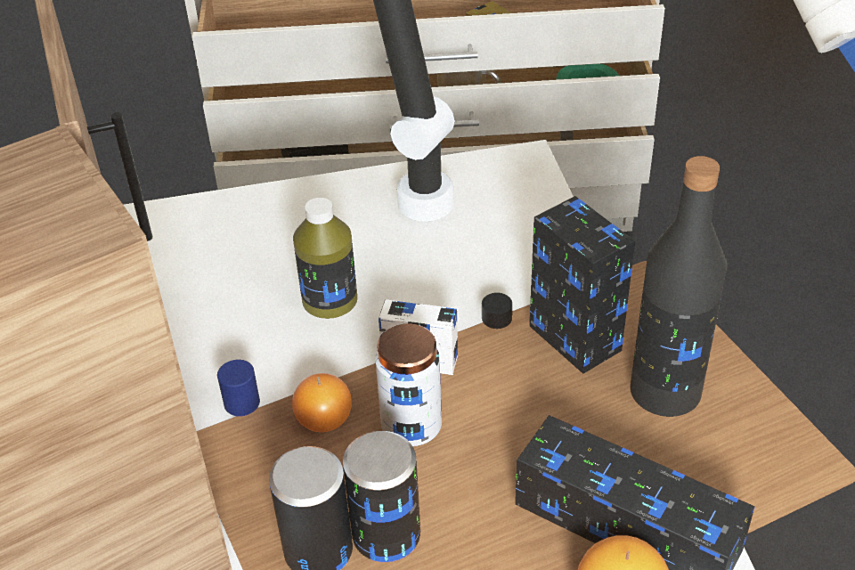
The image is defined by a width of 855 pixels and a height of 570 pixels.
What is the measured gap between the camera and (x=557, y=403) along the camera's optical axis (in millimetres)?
1243

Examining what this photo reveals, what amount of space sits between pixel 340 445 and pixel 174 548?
0.793 ft

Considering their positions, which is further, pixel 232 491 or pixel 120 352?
pixel 232 491

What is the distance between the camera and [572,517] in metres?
1.107

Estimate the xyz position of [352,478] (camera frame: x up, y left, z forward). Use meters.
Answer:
(-0.171, 0.067, 1.031)

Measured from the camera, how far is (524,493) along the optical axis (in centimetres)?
112.8

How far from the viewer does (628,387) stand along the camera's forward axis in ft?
4.121

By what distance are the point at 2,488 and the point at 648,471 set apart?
22.29 inches

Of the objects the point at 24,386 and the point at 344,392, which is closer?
the point at 24,386

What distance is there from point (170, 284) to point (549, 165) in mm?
516

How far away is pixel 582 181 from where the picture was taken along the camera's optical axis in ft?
7.066

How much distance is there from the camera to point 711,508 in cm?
105.3

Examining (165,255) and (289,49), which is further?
(289,49)

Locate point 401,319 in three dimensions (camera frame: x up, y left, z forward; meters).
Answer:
(-0.036, 0.028, 1.237)

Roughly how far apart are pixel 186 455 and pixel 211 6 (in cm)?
133.8

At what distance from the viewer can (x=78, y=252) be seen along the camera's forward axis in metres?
0.795

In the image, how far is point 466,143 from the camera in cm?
227.0
